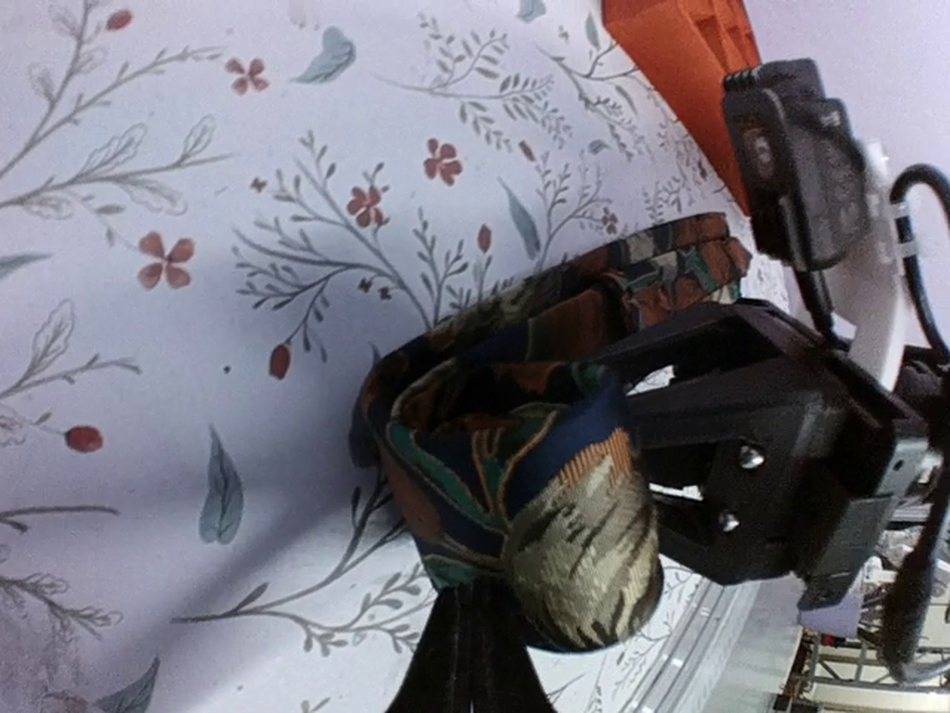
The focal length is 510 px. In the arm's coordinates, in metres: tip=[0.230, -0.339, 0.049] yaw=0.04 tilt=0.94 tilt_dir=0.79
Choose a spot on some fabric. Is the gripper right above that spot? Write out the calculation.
Fabric: pixel (515, 476)
Spot straight below the gripper: (472, 605)
Gap right in the image ≈ -0.003 m
Gap up in the image ≈ 0.028 m
Image right, in the arm's axes = (cos(yaw), sin(yaw)) = (cos(0.04), sin(0.04)) = (0.999, 0.040)
Image up, in the arm's axes = (-sin(yaw), cos(yaw)) = (-0.040, 0.999)
Move = gap right · image right + gap up · image up = -0.003 · (0.999, 0.040) + 0.028 · (-0.040, 0.999) = (-0.004, 0.028) m
Goal = tip + move = (0.230, -0.339) + (-0.004, 0.028) = (0.226, -0.311) m
Length of the move = √((-0.004)² + 0.028²) = 0.028 m
Lined up (within 0.02 m)? 0.028 ≥ 0.02, so no
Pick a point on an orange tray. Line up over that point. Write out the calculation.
Orange tray: pixel (688, 43)
Spot straight below the gripper: (472, 605)
Gap right in the image ≈ 0.181 m
Gap up in the image ≈ 0.258 m
Image right, in the arm's axes = (cos(yaw), sin(yaw)) = (cos(0.04), sin(0.04)) = (0.999, 0.040)
Image up, in the arm's axes = (-sin(yaw), cos(yaw)) = (-0.040, 0.999)
Move = gap right · image right + gap up · image up = 0.181 · (0.999, 0.040) + 0.258 · (-0.040, 0.999) = (0.170, 0.265) m
Goal = tip + move = (0.230, -0.339) + (0.170, 0.265) = (0.400, -0.074) m
Length of the move = √(0.170² + 0.265²) = 0.315 m
Lined up already (within 0.02 m)? 0.315 ≥ 0.02, so no
